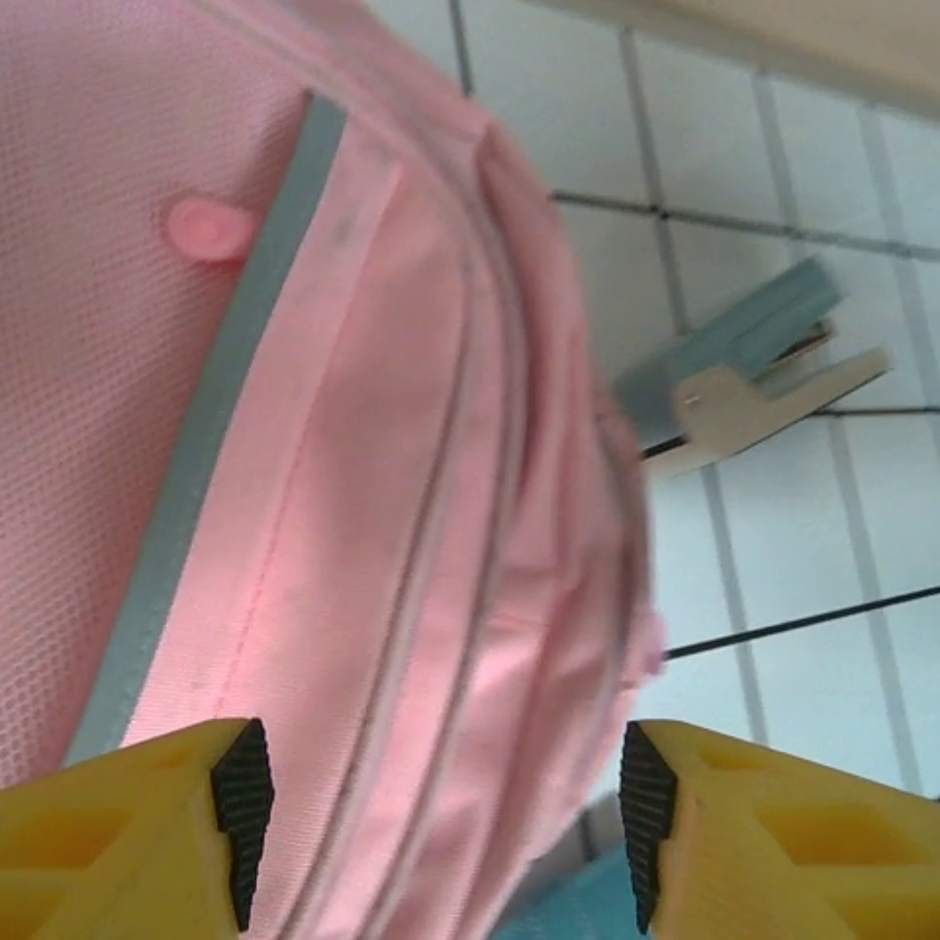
Q1. Compute the distance between the fingertips and the round pink snap. Report lengths in centimetres. A rough figure will do.
A1. I estimate 13 centimetres.

Q2. 10 centimetres forward along the gripper axis — would that still leave it short of the grey-green reflective strip at 165,547? (Y/N)
A2. N

Q3. Could you tell me how far to the left or right the grey-green reflective strip at 165,547 is from the fingers in centimetres? A rough figure will do.
A3. Looks like 5 centimetres to the left.

